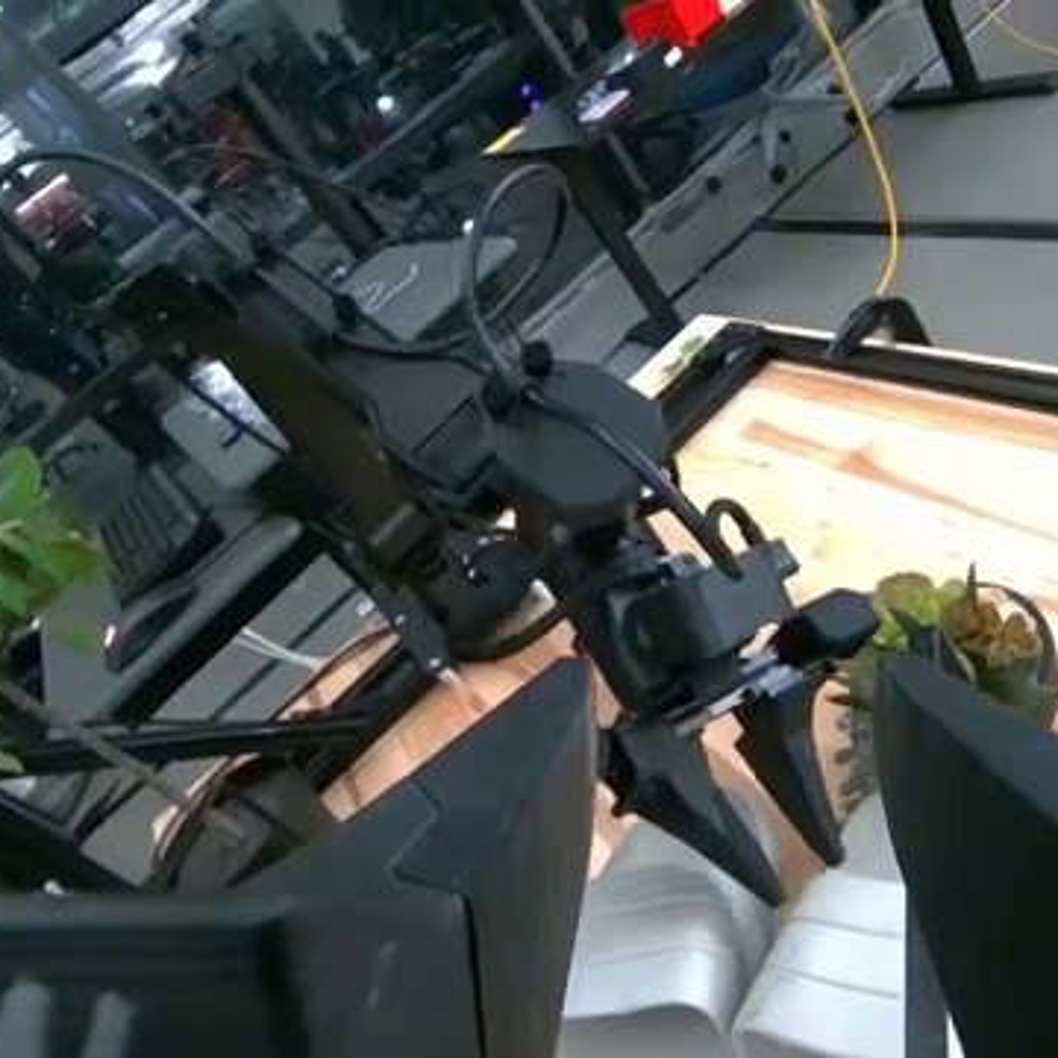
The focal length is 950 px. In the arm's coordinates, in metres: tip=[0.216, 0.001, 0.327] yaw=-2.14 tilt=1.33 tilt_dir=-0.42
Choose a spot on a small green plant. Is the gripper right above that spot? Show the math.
Small green plant: pixel (962, 636)
Spot straight below the gripper: below the picture
Error right in the picture ≈ -0.007 m
Error up in the picture ≈ 0.248 m
Picture right, in the arm's axes = (cos(yaw), sin(yaw)) = (cos(-2.14), sin(-2.14)) = (-0.539, -0.842)
Picture up, in the arm's axes = (-sin(yaw), cos(yaw)) = (0.842, -0.539)
Move = error right · picture right + error up · picture up = -0.007 · (-0.539, -0.842) + 0.248 · (0.842, -0.539) = (0.213, -0.128) m
Goal = tip + move = (0.216, 0.001) + (0.213, -0.128) = (0.429, -0.127) m
Distance to move = √(0.213² + (-0.128)²) = 0.249 m
Lined up (within 0.02 m)? 0.249 ≥ 0.02, so no
